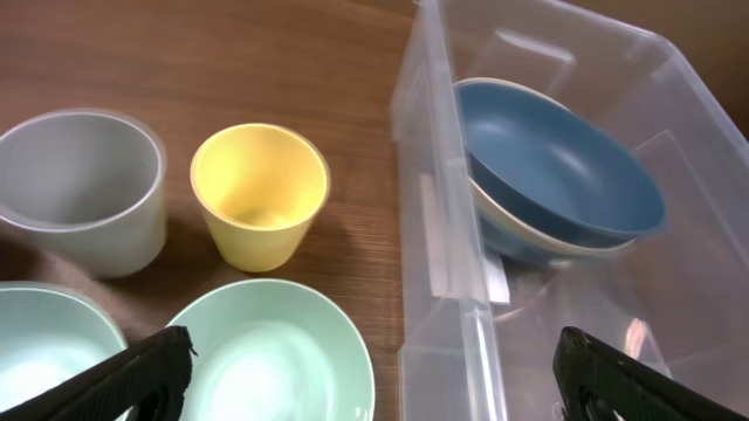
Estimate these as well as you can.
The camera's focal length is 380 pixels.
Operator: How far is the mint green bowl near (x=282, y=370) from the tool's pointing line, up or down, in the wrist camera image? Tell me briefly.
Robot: That's 12.7cm down, gripper frame.
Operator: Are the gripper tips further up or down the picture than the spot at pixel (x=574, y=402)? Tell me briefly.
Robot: The gripper tips are further up in the picture.
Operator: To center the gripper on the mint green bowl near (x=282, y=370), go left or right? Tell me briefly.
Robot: Pretty sure it's left.
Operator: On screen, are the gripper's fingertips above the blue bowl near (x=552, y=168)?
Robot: No.
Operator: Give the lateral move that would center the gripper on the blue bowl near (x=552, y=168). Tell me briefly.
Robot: It's 18.3cm right.
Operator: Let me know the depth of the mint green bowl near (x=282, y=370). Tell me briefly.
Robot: 24.4cm from the camera.
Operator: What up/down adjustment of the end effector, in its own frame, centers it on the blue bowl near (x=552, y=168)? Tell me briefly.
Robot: Move the gripper 6.0cm down.
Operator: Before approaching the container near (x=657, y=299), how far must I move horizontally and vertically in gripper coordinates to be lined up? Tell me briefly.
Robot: The gripper should go 26.5cm right and 15.9cm down.
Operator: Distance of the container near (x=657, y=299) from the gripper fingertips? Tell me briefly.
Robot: Around 37.5cm to the container.
